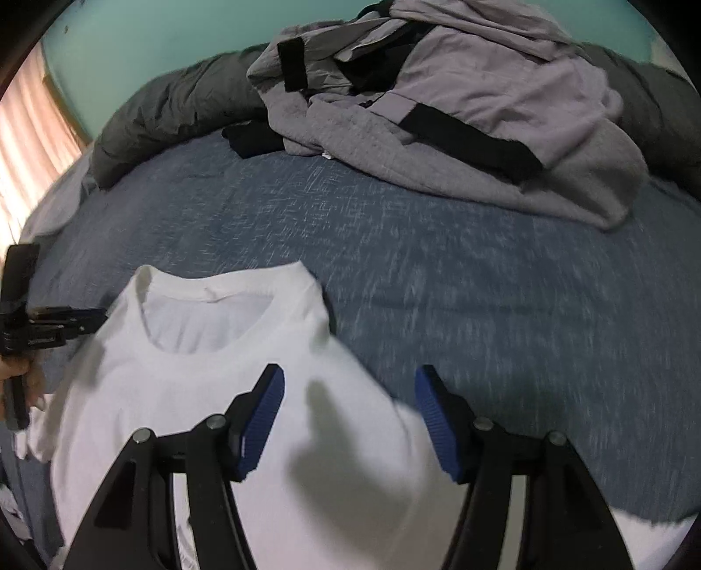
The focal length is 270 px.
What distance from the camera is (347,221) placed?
23.6 cm

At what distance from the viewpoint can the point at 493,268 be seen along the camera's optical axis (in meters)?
0.182

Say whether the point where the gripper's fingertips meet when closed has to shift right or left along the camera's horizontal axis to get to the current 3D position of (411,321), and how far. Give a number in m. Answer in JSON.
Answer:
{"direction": "right", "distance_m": 0.040}

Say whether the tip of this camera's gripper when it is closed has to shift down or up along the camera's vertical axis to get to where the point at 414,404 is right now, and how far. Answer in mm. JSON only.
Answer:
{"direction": "down", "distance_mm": 24}

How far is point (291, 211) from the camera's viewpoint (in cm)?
26.1

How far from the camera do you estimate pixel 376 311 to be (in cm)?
18.3

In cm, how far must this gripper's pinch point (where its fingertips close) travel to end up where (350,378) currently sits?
1.8

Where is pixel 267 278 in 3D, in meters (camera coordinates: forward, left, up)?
(0.200, 0.062, 0.018)

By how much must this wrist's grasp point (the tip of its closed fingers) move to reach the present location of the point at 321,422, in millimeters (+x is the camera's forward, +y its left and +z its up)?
(7, 16, -30)

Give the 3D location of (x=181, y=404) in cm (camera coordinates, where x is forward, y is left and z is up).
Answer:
(15.7, 12.1, -7.4)

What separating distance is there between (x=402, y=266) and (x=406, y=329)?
0.051m

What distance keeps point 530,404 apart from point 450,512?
3.12 inches

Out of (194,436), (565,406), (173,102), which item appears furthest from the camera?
(173,102)

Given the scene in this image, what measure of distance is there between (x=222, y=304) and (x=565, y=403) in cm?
25.7

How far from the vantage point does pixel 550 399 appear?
0.126 metres

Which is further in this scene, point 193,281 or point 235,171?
point 235,171

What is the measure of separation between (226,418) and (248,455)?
14mm

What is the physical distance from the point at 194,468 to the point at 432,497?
0.378 ft

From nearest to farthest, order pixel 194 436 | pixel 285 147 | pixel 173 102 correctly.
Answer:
pixel 194 436 → pixel 285 147 → pixel 173 102

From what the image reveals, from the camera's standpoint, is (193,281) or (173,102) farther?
(173,102)

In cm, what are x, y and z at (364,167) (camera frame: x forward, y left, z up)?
(26.4, -1.6, 14.3)

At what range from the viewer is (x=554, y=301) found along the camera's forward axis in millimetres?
157

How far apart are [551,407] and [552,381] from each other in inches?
0.69

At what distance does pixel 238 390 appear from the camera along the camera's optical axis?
153 millimetres

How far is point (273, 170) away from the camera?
1.043 feet

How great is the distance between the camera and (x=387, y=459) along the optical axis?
12.0 cm

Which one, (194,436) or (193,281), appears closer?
(194,436)
